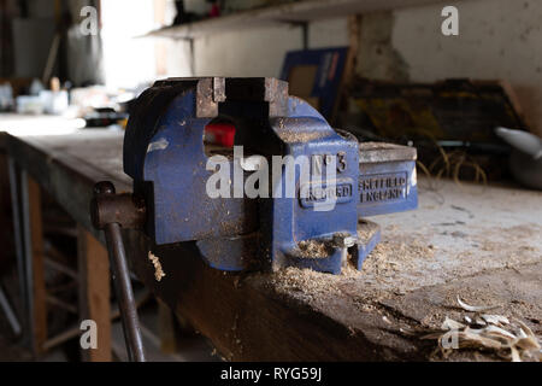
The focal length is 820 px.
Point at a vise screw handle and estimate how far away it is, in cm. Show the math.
Location: (110, 224)
Opposite edges: (107, 181), (136, 360)
Apparent size = √((136 − 107)² + (360 − 181)²) = 181 px
Real size ≈ 19.1 cm
Depth = focal length × real size ÷ apparent size = 820 × 19.1 ÷ 181 = 86.5 cm
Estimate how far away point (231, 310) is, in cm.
92.6
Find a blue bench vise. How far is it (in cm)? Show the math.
Location: (265, 135)
Opposite edges: (125, 140), (414, 208)
Apparent size = √((414 − 125)² + (208 − 140)²) = 297 px
Real size ≈ 32.8 cm
Depth = focal length × real size ÷ apparent size = 820 × 32.8 ÷ 297 = 90.6 cm
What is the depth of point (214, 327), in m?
0.97
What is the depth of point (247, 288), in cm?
89.3
